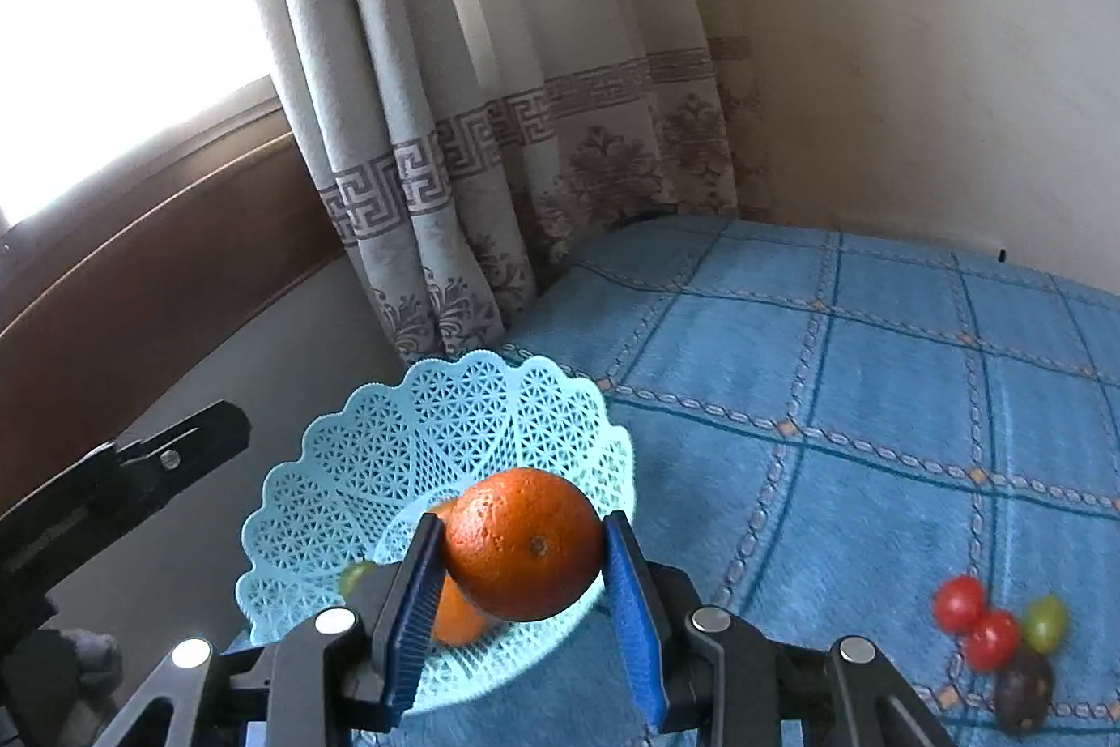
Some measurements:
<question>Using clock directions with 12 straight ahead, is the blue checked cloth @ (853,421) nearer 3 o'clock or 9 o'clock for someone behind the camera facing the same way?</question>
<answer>3 o'clock</answer>
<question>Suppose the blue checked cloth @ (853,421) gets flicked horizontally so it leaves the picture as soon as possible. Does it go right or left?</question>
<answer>right</answer>
